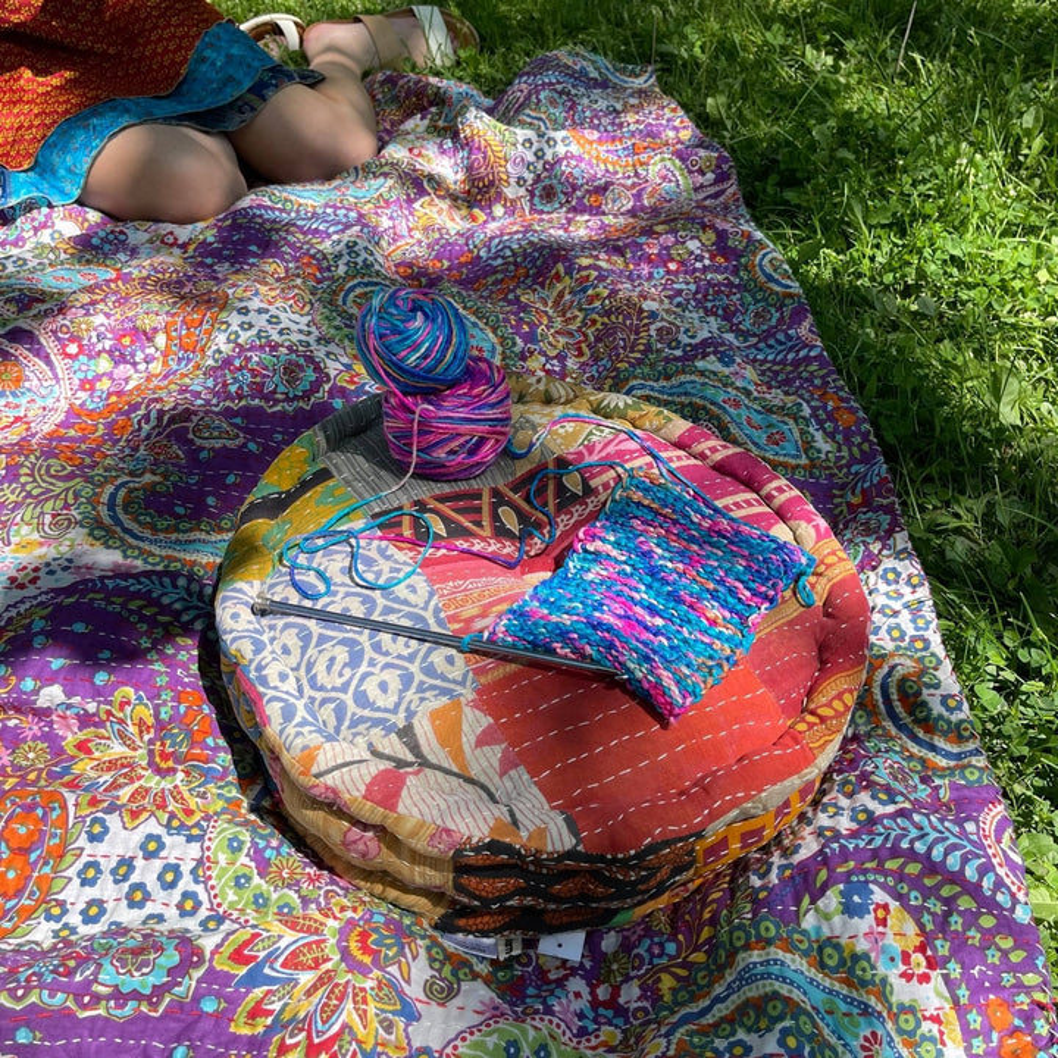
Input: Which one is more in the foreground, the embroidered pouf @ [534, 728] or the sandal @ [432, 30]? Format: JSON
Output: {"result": "embroidered pouf"}
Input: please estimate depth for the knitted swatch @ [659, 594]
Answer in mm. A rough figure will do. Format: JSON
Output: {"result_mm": 1071}
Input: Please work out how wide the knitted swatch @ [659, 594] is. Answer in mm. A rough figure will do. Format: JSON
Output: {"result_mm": 149}
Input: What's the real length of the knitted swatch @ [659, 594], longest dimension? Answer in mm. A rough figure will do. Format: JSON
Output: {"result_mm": 212}
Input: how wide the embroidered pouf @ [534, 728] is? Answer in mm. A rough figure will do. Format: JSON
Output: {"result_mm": 390}
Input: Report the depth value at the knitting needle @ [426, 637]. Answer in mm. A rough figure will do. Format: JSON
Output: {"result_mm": 1047}
